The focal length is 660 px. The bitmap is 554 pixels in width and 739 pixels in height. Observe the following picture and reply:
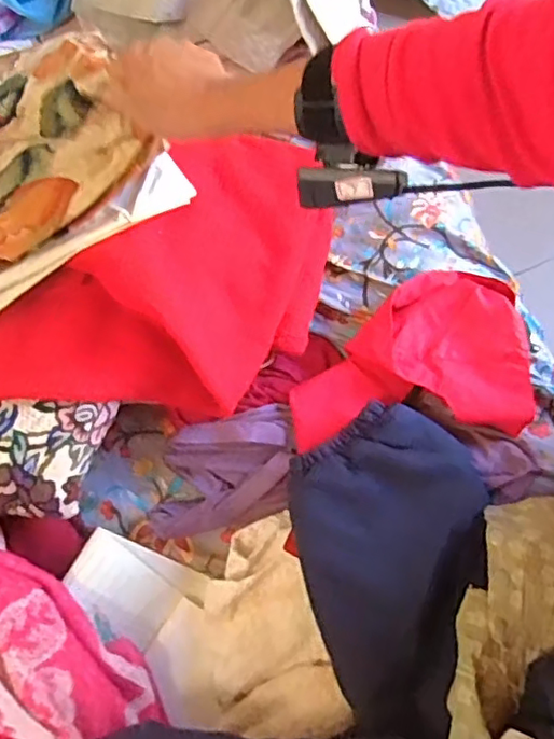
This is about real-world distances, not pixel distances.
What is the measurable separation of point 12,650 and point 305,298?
1.161ft

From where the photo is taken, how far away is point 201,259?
56.4 cm

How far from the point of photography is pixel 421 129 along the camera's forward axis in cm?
34.9

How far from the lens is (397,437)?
560 millimetres

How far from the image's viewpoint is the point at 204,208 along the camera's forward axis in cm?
58.0

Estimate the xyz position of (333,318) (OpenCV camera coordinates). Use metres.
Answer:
(0.057, -0.056, 0.646)

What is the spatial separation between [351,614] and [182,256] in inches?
12.27

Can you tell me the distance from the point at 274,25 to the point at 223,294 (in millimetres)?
305

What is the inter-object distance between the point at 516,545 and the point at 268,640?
21.5 cm

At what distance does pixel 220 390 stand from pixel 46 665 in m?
0.231

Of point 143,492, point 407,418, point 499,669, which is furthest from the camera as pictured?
point 143,492

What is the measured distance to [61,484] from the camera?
532mm

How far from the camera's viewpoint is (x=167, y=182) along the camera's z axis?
0.551 m

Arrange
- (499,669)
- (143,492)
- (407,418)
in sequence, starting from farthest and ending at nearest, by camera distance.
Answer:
(143,492), (407,418), (499,669)

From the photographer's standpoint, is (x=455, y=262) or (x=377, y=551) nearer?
(x=377, y=551)

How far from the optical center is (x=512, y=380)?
0.589 metres

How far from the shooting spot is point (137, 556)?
0.592 meters

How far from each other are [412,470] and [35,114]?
446 mm

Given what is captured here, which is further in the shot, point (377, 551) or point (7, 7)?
point (7, 7)

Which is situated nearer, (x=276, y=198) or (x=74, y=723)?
(x=74, y=723)

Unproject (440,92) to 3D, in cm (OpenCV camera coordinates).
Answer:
(8.8, -15.0, 32.9)

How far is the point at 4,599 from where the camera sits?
522 mm

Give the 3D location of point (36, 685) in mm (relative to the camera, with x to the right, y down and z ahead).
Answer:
(-169, 216, 509)
